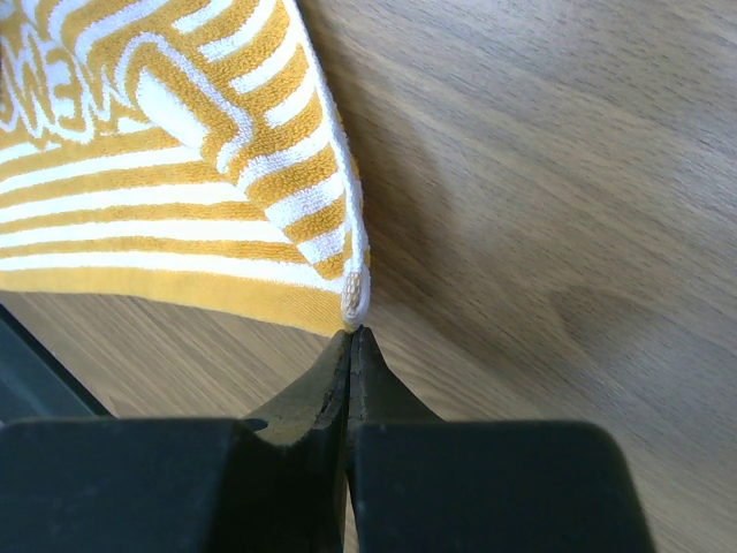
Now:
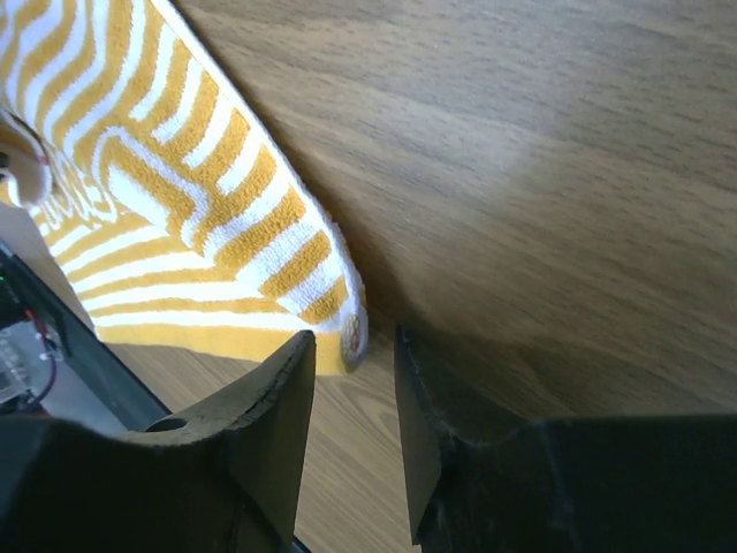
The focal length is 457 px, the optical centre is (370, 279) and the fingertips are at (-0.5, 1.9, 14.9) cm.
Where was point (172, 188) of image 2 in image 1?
[214, 107]
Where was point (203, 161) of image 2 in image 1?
[253, 89]
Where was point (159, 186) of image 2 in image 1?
[200, 102]
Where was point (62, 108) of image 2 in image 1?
[85, 1]
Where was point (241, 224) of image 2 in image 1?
[284, 159]
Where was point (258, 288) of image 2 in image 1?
[285, 227]
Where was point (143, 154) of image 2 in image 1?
[185, 67]
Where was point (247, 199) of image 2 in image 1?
[294, 137]
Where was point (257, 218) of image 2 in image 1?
[301, 157]
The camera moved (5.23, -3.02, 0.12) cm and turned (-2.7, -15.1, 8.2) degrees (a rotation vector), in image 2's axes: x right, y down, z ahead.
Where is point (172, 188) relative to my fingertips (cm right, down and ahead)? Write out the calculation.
Same point in image 1: (214, 107)
Lens distortion: small
Without the rotation = (214, 107) rotated by (2.7, 15.1, -8.2) degrees = (315, 108)
Parallax in x = 315 - 172 = 143 px
Pixels from centre = 315 - 370 = -55 px
Depth = (focal length * move right - pixels from centre * move ahead) / parallax = (457 * 5.23 - (-55) * 0.12) / 143 = (2390.11 - (-6.6)) / 143 = 2396.71 / 143 = 16.8 cm
Right of the camera = (x - centre x) * depth / focal length = (172 - 370) * 16.8 / 457 = -7.3 cm
Down from the camera = (y - centre y) * depth / focal length = (188 - 279) * 16.8 / 457 = -3.3 cm
From the fingertips = (right, down, depth) - fingertips = (-7.3, -3.3, 16.8) - (-0.5, 1.9, 14.9) = (-6.8, -5.2, 1.9) cm
Between the fingers? no
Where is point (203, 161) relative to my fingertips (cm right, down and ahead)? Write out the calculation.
Same point in image 1: (253, 89)
Lens distortion: small
Without the rotation = (253, 89) rotated by (2.7, 15.1, -8.2) degrees = (348, 81)
Parallax in x = 348 - 203 = 145 px
Pixels from centre = 348 - 370 = -22 px
Depth = (focal length * move right - pixels from centre * move ahead) / parallax = (457 * 5.23 - (-22) * 0.12) / 145 = (2390.11 - (-2.64)) / 145 = 2392.75 / 145 = 16.5 cm
Right of the camera = (x - centre x) * depth / focal length = (203 - 370) * 16.5 / 457 = -6.0 cm
Down from the camera = (y - centre y) * depth / focal length = (161 - 279) * 16.5 / 457 = -4.3 cm
From the fingertips = (right, down, depth) - fingertips = (-6.0, -4.3, 16.5) - (-0.5, 1.9, 14.9) = (-5.5, -6.2, 1.6) cm
Between the fingers? no
